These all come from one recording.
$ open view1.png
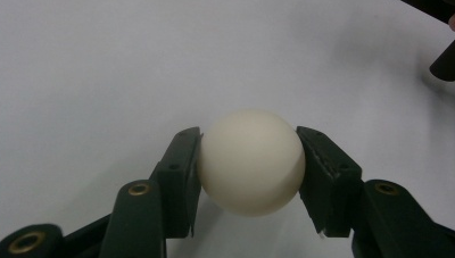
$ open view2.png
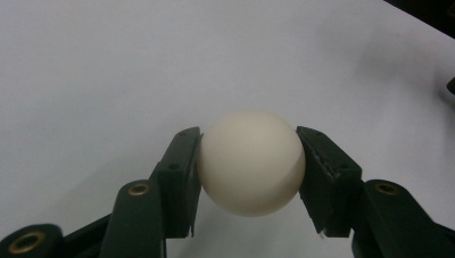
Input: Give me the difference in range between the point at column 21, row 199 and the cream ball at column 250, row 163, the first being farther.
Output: approx. 5.0 cm
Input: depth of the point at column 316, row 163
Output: approx. 6.9 cm
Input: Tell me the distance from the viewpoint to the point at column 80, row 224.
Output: approx. 12.0 cm
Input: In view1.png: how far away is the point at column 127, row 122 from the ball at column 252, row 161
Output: approx. 10.1 cm
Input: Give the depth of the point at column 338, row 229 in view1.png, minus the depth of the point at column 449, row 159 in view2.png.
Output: -15.2 cm
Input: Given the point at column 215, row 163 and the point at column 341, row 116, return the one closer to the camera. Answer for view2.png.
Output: the point at column 215, row 163
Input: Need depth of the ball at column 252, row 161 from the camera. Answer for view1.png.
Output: approx. 7.0 cm
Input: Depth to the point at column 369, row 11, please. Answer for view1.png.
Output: approx. 31.2 cm
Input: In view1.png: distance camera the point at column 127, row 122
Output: approx. 14.5 cm
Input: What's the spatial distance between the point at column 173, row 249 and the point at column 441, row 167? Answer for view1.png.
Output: approx. 20.6 cm
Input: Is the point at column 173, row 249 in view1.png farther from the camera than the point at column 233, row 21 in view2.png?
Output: nope
